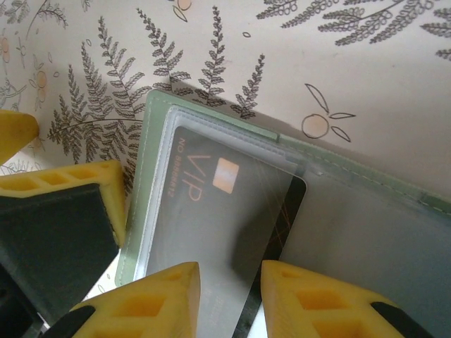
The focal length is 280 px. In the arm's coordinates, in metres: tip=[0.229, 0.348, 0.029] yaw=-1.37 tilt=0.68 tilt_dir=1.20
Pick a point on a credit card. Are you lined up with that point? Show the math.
Credit card: at (225, 191)
Where the gripper would land if it went straight down: (248, 261)
Gap right in the picture: about -0.009 m
Gap up in the picture: about 0.026 m
Picture right, in the arm's axes = (cos(yaw), sin(yaw)) = (cos(-1.37), sin(-1.37)) = (0.199, -0.980)
Picture up, in the arm's axes = (-sin(yaw), cos(yaw)) = (0.980, 0.199)
Move = gap right * picture right + gap up * picture up = -0.009 * (0.199, -0.980) + 0.026 * (0.980, 0.199) = (0.024, 0.014) m
Goal = tip + move = (0.229, 0.348) + (0.024, 0.014) = (0.253, 0.362) m
Distance to move = sqrt(0.024^2 + 0.014^2) = 0.028 m
Lined up (within 0.02 m)? 0.028 >= 0.02, so no
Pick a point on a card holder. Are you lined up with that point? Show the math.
Card holder: at (366, 233)
Where the gripper would land if it went straight down: (248, 261)
Gap right in the picture: about 0.040 m
Gap up in the picture: about 0.017 m
Picture right, in the arm's axes = (cos(yaw), sin(yaw)) = (cos(-1.37), sin(-1.37)) = (0.199, -0.980)
Picture up, in the arm's axes = (-sin(yaw), cos(yaw)) = (0.980, 0.199)
Move = gap right * picture right + gap up * picture up = 0.040 * (0.199, -0.980) + 0.017 * (0.980, 0.199) = (0.025, -0.036) m
Goal = tip + move = (0.229, 0.348) + (0.025, -0.036) = (0.254, 0.312) m
Distance to move = sqrt(0.025^2 + (-0.036)^2) = 0.044 m
Lined up (within 0.02 m)? 0.044 >= 0.02, so no
